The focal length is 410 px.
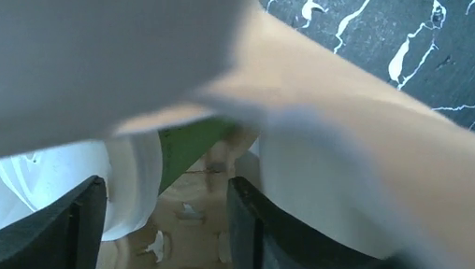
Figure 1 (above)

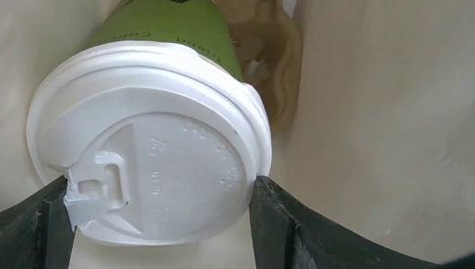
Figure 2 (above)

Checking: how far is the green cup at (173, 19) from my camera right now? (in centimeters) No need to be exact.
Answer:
15 cm.
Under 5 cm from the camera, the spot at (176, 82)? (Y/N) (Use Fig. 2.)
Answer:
N.
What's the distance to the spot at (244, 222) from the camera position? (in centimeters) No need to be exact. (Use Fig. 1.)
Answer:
11 cm.
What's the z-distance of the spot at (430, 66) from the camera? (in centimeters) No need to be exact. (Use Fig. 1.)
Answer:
28 cm.
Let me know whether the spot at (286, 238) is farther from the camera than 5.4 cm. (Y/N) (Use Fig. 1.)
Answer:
Y.
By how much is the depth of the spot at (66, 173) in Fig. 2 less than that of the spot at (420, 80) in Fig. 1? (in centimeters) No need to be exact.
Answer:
16 cm.
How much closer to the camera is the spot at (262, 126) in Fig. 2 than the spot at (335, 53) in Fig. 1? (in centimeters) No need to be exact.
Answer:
14 cm.
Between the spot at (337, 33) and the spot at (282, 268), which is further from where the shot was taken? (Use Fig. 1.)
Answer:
The spot at (337, 33).
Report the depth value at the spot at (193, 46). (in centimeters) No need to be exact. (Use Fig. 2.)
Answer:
13 cm.
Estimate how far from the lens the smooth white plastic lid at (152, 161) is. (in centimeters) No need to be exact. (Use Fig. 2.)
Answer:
13 cm.
